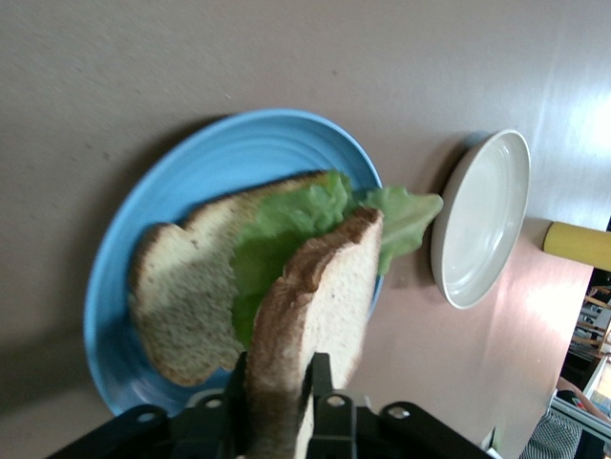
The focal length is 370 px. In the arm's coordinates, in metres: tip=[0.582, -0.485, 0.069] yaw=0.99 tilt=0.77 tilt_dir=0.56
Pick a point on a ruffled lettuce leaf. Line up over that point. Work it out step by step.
Ruffled lettuce leaf: pixel (286, 233)
Spot straight below the gripper: (236, 332)
Error right in the picture ≈ 0.035 m
Error up in the picture ≈ 0.046 m
Picture right, in the arm's axes = (cos(yaw), sin(yaw)) = (cos(0.99), sin(0.99)) = (0.549, 0.836)
Picture up, in the arm's axes = (-sin(yaw), cos(yaw)) = (-0.836, 0.549)
Move = error right × picture right + error up × picture up = 0.035 × (0.549, 0.836) + 0.046 × (-0.836, 0.549) = (-0.019, 0.055) m
Goal = tip + move = (0.582, -0.485) + (-0.019, 0.055) = (0.563, -0.430) m
Distance to move = √((-0.019)² + 0.055²) = 0.058 m
Lined up already (within 0.02 m)? 0.058 ≥ 0.02, so no
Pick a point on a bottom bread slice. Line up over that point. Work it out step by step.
Bottom bread slice: pixel (186, 297)
Spot straight below the gripper: (236, 332)
Error right in the picture ≈ -0.017 m
Error up in the picture ≈ 0.021 m
Picture right, in the arm's axes = (cos(yaw), sin(yaw)) = (cos(0.99), sin(0.99)) = (0.549, 0.836)
Picture up, in the arm's axes = (-sin(yaw), cos(yaw)) = (-0.836, 0.549)
Move = error right × picture right + error up × picture up = -0.017 × (0.549, 0.836) + 0.021 × (-0.836, 0.549) = (-0.027, -0.003) m
Goal = tip + move = (0.582, -0.485) + (-0.027, -0.003) = (0.555, -0.488) m
Distance to move = √((-0.027)² + (-0.003)²) = 0.027 m
Lined up already (within 0.02 m)? 0.027 ≥ 0.02, so no
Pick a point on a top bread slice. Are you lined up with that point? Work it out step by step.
Top bread slice: pixel (321, 316)
Spot straight below the gripper: (236, 332)
Error right in the picture ≈ 0.015 m
Error up in the picture ≈ 0.027 m
Picture right, in the arm's axes = (cos(yaw), sin(yaw)) = (cos(0.99), sin(0.99)) = (0.549, 0.836)
Picture up, in the arm's axes = (-sin(yaw), cos(yaw)) = (-0.836, 0.549)
Move = error right × picture right + error up × picture up = 0.015 × (0.549, 0.836) + 0.027 × (-0.836, 0.549) = (-0.014, 0.027) m
Goal = tip + move = (0.582, -0.485) + (-0.014, 0.027) = (0.568, -0.458) m
Distance to move = √((-0.014)² + 0.027²) = 0.030 m
Lined up (within 0.02 m)? 0.030 ≥ 0.02, so no
